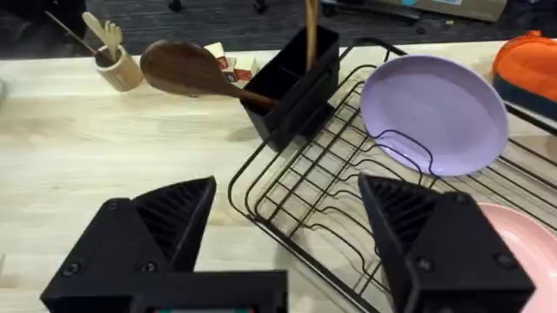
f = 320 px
Which of the two, the rack at pixel (x=294, y=185) or the purple plate at pixel (x=428, y=99), is further from the camera?
=> the rack
What's the purple plate at pixel (x=428, y=99)'s width (m)?
=> 0.175 metres
